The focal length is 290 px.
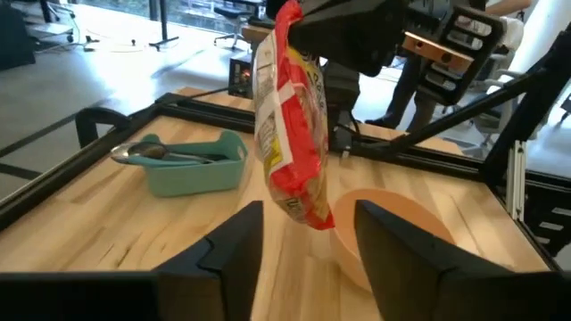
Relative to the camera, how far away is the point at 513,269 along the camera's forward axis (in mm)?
413

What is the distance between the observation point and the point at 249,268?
0.262 ft

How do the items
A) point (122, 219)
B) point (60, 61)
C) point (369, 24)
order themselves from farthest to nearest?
point (60, 61)
point (122, 219)
point (369, 24)

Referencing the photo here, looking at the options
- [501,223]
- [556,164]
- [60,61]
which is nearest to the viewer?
[501,223]

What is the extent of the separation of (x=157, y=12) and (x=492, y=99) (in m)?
5.129

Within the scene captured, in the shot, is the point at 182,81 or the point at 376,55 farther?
the point at 182,81

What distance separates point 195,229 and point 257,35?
63.74 inches

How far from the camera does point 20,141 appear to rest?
189.8 cm

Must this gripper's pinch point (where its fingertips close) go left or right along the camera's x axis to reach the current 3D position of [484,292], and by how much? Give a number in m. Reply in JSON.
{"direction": "right", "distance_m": 0.022}

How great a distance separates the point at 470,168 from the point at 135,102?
8.941ft

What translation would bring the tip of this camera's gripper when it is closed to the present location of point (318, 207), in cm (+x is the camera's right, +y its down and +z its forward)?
(0.6, 0.5, 4.6)

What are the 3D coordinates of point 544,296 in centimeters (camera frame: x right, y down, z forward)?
(3.4, 1.7, 3.8)

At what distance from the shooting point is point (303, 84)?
0.506 ft

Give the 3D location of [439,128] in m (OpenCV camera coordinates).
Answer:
(0.298, -0.068, 0.562)

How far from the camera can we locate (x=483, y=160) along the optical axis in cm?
63.2

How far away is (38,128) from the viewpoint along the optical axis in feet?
6.712

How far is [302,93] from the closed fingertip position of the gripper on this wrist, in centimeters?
6.7

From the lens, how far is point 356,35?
18.8 cm

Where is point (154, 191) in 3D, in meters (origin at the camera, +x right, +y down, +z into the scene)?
(-0.188, 0.040, 0.409)

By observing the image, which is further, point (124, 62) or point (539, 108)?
point (124, 62)

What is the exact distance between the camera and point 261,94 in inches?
6.20

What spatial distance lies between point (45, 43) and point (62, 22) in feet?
2.105

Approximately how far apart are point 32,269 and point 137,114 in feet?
1.151

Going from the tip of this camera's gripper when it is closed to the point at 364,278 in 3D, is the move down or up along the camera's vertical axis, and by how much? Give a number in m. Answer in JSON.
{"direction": "down", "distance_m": 0.115}

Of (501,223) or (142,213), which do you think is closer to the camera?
(142,213)

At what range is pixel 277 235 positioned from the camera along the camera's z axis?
1.308ft

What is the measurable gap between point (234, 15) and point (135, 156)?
14.682ft
